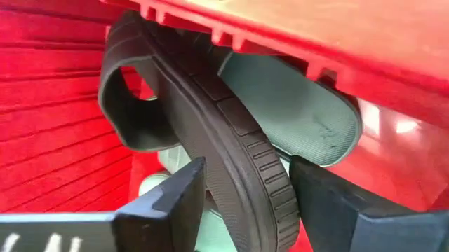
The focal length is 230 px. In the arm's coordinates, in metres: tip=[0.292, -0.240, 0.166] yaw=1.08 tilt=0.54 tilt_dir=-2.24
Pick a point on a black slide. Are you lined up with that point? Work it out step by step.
Black slide: pixel (231, 151)
Where the gripper would land: (251, 165)
Error right in the picture ≈ -0.001 m
Error up in the picture ≈ 0.013 m
Picture right, in the arm's axes = (cos(yaw), sin(yaw)) = (cos(1.08), sin(1.08)) = (0.471, 0.882)
Picture up, in the arm's axes = (-sin(yaw), cos(yaw)) = (-0.882, 0.471)
Move = error right × picture right + error up × picture up = -0.001 × (0.471, 0.882) + 0.013 × (-0.882, 0.471) = (-0.012, 0.005) m
Goal = tip + move = (0.292, -0.240) + (-0.012, 0.005) = (0.280, -0.235) m
Distance to move = √((-0.012)² + 0.005²) = 0.013 m
Lined up (within 0.02 m)? 0.013 < 0.02, so yes
